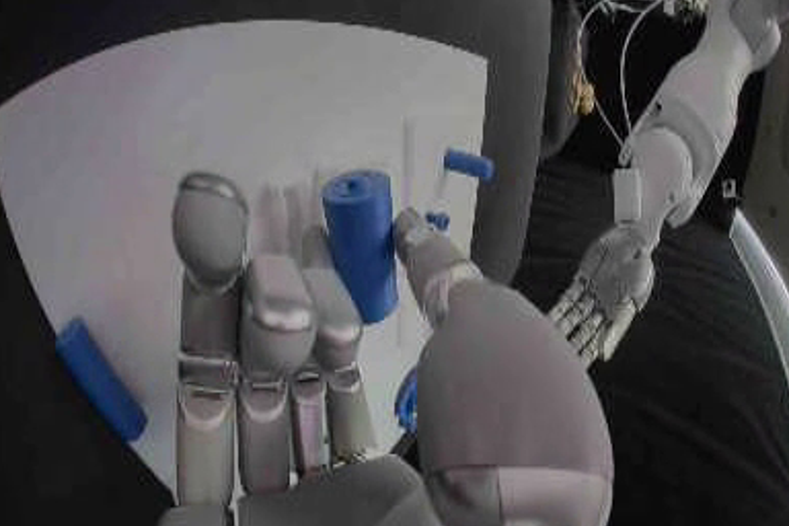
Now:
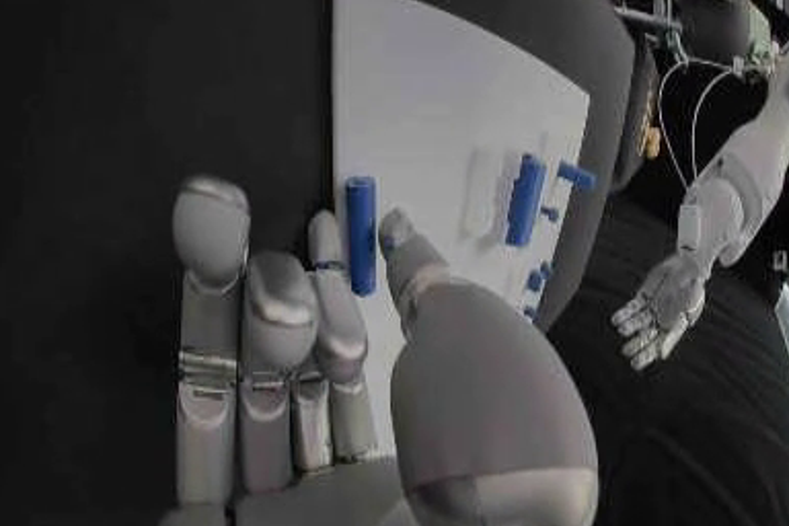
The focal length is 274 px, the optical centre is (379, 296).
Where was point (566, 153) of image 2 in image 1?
[463, 140]
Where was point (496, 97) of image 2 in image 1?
[297, 112]
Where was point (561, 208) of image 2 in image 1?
[462, 206]
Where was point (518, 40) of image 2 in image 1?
[333, 19]
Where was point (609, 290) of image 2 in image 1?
[554, 255]
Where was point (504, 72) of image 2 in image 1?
[308, 73]
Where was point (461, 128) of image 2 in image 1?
[235, 181]
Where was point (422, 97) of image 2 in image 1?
[151, 177]
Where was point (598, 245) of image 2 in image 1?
[540, 211]
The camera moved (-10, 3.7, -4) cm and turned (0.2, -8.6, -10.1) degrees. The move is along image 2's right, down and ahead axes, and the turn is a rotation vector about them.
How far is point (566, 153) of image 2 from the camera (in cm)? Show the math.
Match in image 1: (463, 140)
Lens distortion: too large to triangulate
Depth by eye ≈ 29.0 cm
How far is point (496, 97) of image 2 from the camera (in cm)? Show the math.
Match in image 1: (297, 112)
Lens distortion: too large to triangulate
Depth by eye ≈ 18.0 cm
